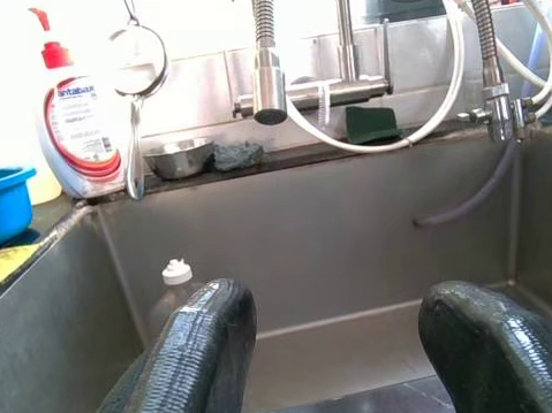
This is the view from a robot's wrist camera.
Would you mind estimating how wide the bottle located at 73,119 is? Roughly is fine. Don't use digits.
three inches
Need the steel bowl located at 178,159's length. Roughly is fine. Don't use digits.
three inches
